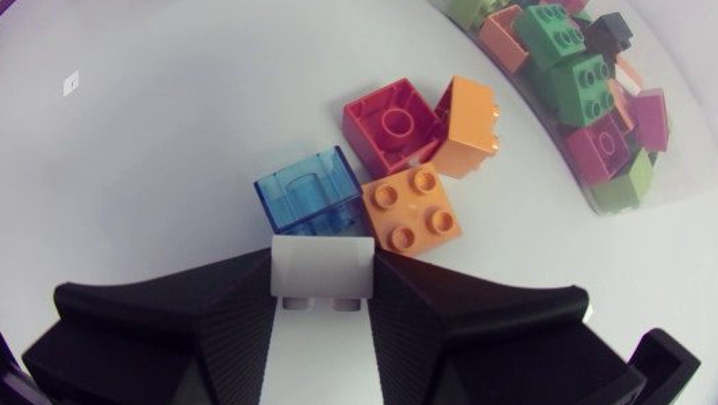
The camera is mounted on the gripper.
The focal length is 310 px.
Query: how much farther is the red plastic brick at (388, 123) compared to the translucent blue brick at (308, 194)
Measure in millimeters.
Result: 23 mm.
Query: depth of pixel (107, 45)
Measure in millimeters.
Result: 139 mm.
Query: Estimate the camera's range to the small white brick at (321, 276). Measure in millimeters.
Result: 92 mm.
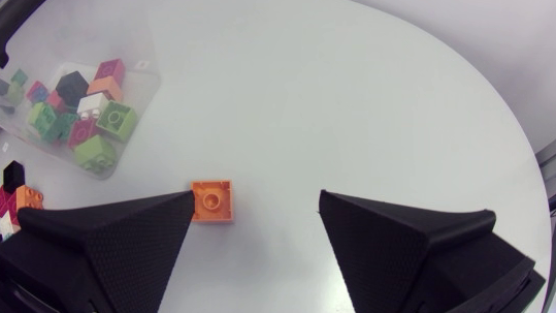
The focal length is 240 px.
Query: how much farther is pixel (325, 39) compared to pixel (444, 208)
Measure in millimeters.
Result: 81 mm.
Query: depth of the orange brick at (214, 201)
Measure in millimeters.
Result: 179 mm.
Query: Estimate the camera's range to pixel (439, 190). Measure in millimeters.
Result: 214 mm.
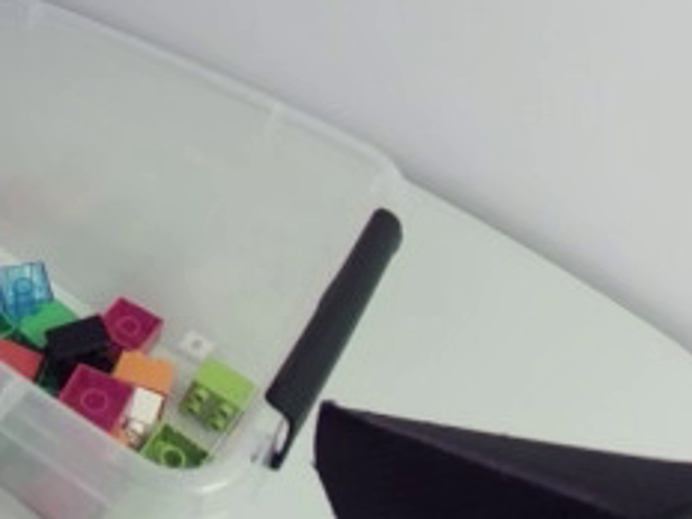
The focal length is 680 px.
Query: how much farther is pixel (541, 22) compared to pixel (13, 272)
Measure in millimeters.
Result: 129 mm.
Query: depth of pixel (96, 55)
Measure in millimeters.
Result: 315 mm.
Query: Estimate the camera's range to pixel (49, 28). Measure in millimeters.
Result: 313 mm.
